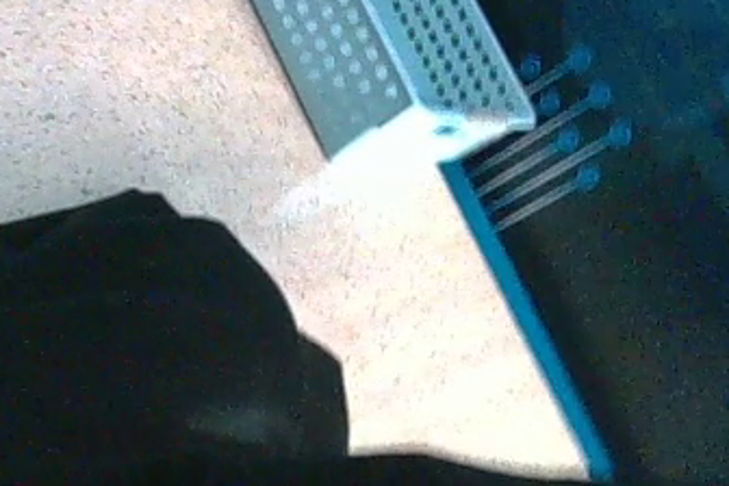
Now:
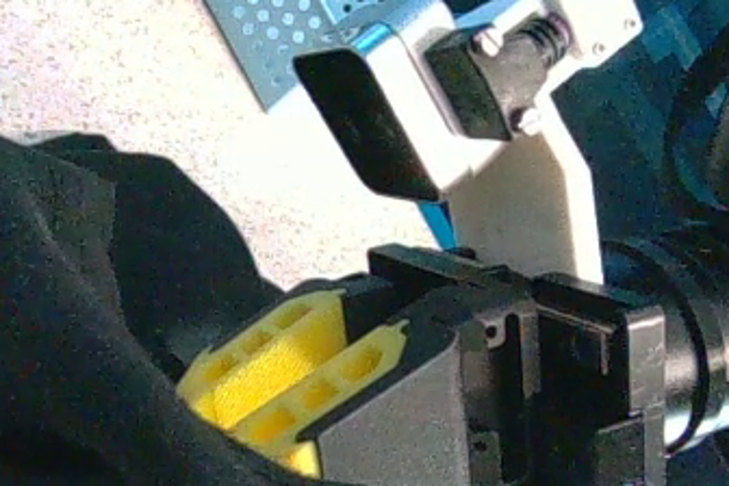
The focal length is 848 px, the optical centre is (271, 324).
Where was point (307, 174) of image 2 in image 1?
[367, 223]
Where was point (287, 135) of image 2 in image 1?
[351, 184]
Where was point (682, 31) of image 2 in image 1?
out of view
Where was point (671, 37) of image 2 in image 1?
out of view
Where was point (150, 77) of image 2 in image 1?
[212, 126]
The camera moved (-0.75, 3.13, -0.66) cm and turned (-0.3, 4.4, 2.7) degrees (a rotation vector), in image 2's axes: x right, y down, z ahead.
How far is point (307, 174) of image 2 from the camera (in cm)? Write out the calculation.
Same point in image 1: (367, 223)
Lens distortion: small
With the camera's turn undone = (367, 223) rotated by (0.3, -4.4, -2.7) degrees = (297, 216)
Parallax in y = 216 - 174 = 42 px
Pixels from centre = 216 - 324 = -108 px
Depth = (focal length * move down - pixels from centre * move ahead) / parallax = (848 * 3.13 - (-108) * (-0.66)) / 42 = (2654.24 - 71.28) / 42 = 2582.96 / 42 = 61.5 cm
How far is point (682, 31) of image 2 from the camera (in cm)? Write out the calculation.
Same point in image 1: out of view, so can't triangulate
Depth by eye ~ 65.5 cm
